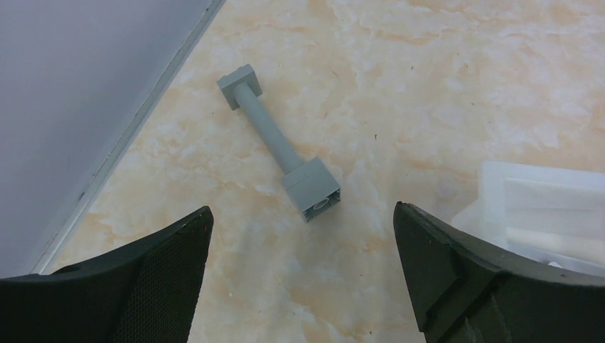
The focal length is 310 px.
Input: Pixel (7,146) is how far from the camera?
Output: 23.7 cm
Input: Pixel (424,194) is how far from the camera?
Output: 23.0 cm
Input: Pixel (187,118) is how far from the camera?
Output: 28.0 cm
Input: Pixel (143,230) is how far from the camera?
Output: 24.1 cm
Input: Pixel (174,202) is how far from the camera?
Output: 24.8 cm
